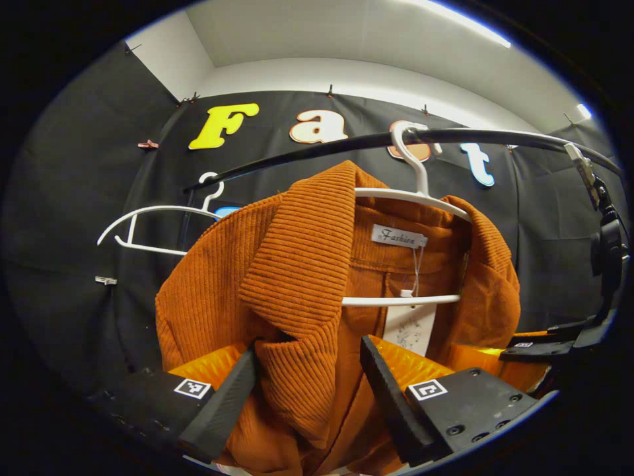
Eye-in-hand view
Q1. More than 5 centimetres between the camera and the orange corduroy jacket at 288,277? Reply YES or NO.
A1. YES

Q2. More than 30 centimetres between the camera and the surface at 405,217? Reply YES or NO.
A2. NO

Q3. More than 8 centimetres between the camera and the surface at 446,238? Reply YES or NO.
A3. YES

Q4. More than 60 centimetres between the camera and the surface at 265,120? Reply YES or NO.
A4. YES

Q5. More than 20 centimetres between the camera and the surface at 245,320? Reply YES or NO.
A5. NO

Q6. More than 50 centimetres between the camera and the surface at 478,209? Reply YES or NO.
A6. YES

